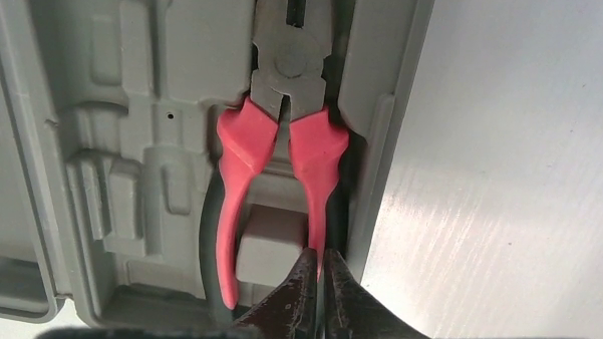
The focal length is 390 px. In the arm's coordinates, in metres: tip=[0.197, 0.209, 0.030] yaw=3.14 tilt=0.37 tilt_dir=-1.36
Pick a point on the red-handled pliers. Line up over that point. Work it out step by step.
Red-handled pliers: pixel (293, 19)
Going straight down, the gripper lands at: (324, 220)
Gap right in the image ~ -0.008 m
Gap up in the image ~ 0.081 m
Image right, in the arm's axes = (cos(yaw), sin(yaw)) = (cos(3.14), sin(3.14)) = (-1.000, 0.002)
Image up, in the arm's axes = (-sin(yaw), cos(yaw)) = (-0.002, -1.000)
Move = gap right * image right + gap up * image up = -0.008 * (-1.000, 0.002) + 0.081 * (-0.002, -1.000) = (0.008, -0.081) m
Goal = tip + move = (0.197, 0.209) + (0.008, -0.081) = (0.205, 0.128) m
Length of the move = sqrt(0.008**2 + (-0.081)**2) = 0.081 m
Lined up already (within 0.02 m)? 0.081 >= 0.02, so no
